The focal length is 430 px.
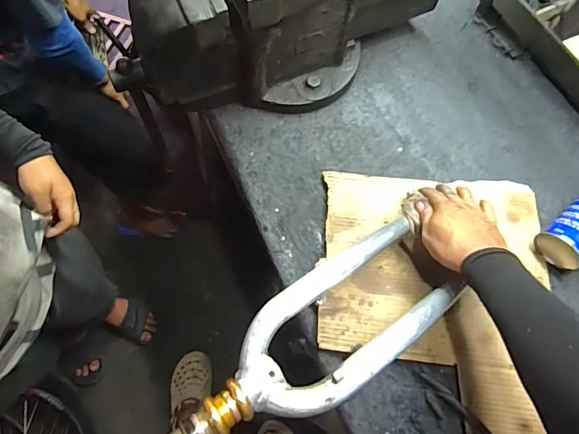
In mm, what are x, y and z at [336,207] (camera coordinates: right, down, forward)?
(72, -18, 695)

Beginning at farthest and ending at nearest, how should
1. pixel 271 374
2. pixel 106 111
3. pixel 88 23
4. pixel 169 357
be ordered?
1. pixel 169 357
2. pixel 88 23
3. pixel 106 111
4. pixel 271 374

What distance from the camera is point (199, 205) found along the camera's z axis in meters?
1.528

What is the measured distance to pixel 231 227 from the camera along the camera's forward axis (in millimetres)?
1584

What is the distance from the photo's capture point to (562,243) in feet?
2.127

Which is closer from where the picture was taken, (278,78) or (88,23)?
(278,78)

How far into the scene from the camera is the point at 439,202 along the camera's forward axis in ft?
2.026

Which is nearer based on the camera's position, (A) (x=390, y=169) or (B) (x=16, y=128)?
(B) (x=16, y=128)

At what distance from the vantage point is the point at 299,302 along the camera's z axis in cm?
54.0

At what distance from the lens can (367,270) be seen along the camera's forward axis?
0.663 metres

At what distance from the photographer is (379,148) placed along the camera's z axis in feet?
2.457

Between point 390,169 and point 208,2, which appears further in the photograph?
point 390,169

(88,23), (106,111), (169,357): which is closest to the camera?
(106,111)

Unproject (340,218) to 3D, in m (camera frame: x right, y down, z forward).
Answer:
(0.076, -0.001, 0.689)

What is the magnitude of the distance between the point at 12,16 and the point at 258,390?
2.457ft

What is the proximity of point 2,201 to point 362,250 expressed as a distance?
498 millimetres

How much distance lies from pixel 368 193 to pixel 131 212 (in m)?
0.952

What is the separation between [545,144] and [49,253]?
2.779 feet

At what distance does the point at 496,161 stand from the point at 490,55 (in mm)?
225

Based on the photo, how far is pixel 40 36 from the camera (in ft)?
2.378

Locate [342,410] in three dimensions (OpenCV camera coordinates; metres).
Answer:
(0.067, 0.253, 0.615)

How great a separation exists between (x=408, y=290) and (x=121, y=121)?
86.3 cm

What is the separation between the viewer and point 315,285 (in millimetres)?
552
